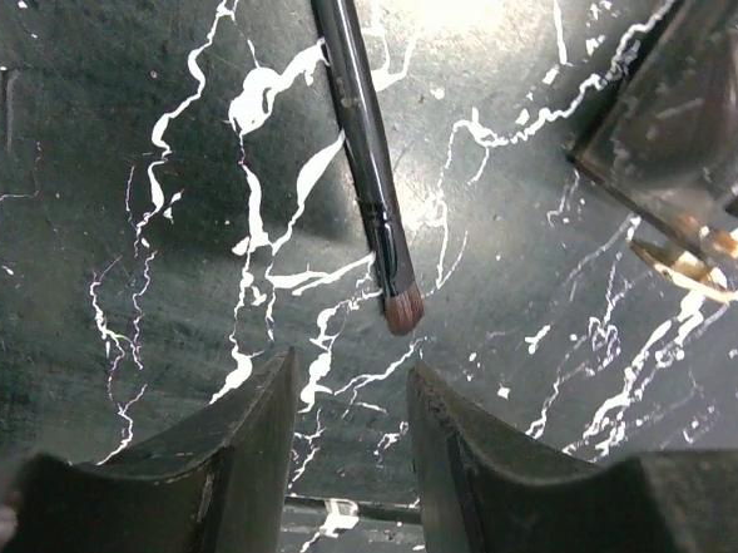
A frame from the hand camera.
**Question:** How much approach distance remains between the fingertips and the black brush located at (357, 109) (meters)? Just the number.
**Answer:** 0.062

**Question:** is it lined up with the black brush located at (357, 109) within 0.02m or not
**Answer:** No.

